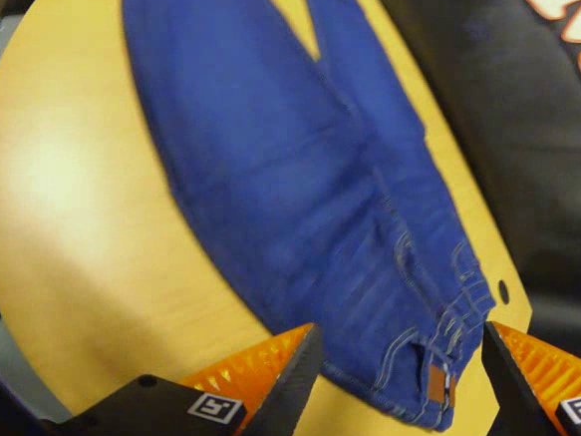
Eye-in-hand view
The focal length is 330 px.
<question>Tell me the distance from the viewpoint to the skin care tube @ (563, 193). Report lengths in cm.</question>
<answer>I don't see the skin care tube anywhere in the frame.</answer>
